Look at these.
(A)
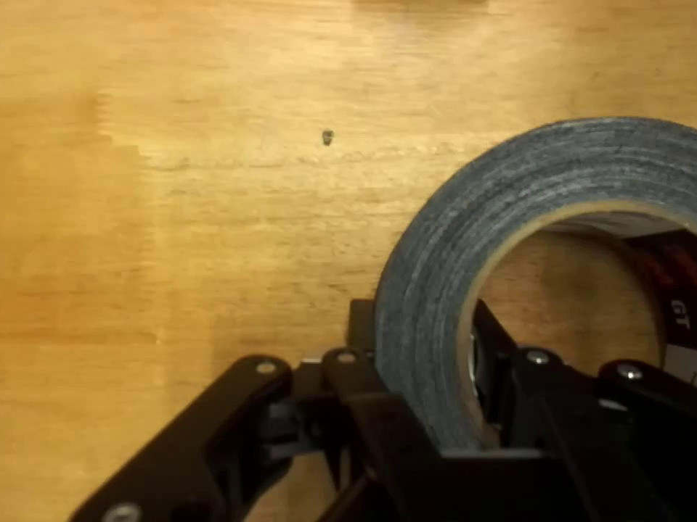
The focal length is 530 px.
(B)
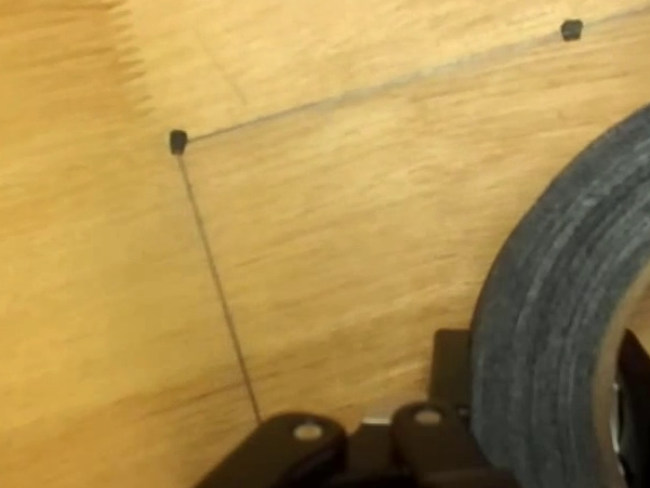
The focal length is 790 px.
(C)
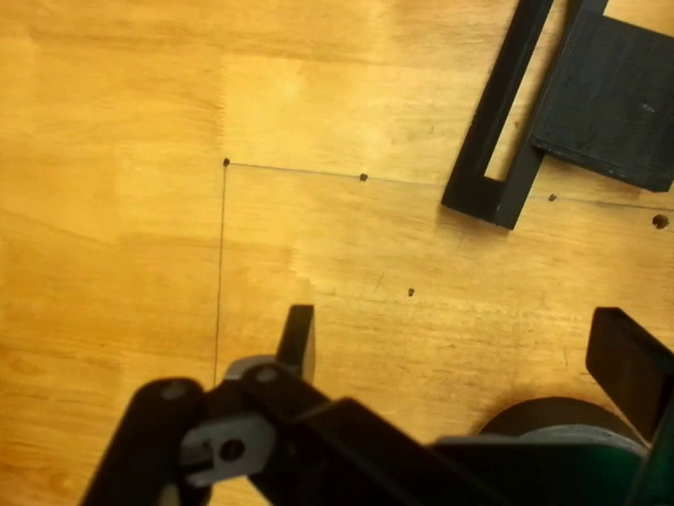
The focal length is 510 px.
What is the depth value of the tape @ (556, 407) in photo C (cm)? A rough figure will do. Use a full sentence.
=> The estimated depth of the tape @ (556, 407) in photo C from the camera is 33 centimeters.
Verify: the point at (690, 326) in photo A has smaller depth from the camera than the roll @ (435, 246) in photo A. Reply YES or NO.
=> NO
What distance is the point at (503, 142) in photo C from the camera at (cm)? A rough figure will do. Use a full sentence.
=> Relative to the camera, the point at (503, 142) in photo C sits at a depth of 34 centimeters.
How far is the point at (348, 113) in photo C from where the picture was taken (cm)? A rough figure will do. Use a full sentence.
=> Measured from the camera, the point at (348, 113) in photo C is 36 centimeters away.
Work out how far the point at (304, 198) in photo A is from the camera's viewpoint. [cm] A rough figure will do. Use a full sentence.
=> The scene depth at the point at (304, 198) in photo A is 20 centimeters.
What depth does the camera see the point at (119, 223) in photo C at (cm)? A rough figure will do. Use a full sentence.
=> Seen from the camera, the point at (119, 223) in photo C lies at a depth of 40 centimeters.
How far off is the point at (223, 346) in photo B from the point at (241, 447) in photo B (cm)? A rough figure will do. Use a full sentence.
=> In the real scene, the point at (241, 447) in photo B and the point at (223, 346) in photo B are separated by 8 centimeters, point to point.
